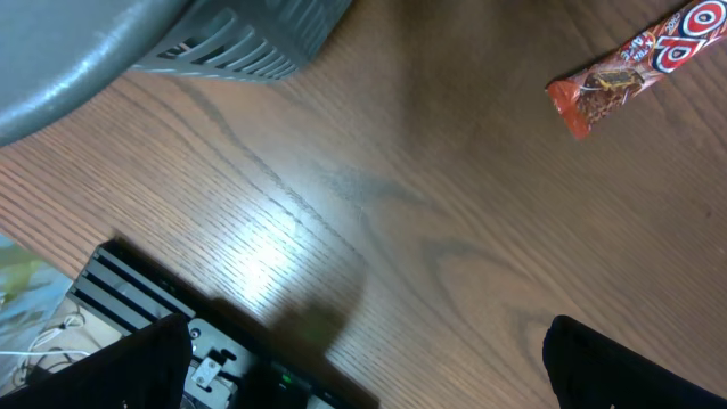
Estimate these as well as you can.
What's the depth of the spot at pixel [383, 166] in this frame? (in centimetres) That's 32.9 centimetres.
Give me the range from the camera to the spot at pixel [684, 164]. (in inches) Its depth is about 12.8 inches.
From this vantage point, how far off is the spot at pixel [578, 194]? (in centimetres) That's 33.1 centimetres.
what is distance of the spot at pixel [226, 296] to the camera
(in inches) Approximately 14.0 inches.
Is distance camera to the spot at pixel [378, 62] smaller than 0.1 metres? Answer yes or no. No
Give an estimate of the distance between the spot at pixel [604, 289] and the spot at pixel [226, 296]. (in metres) Estimated: 0.360 metres.
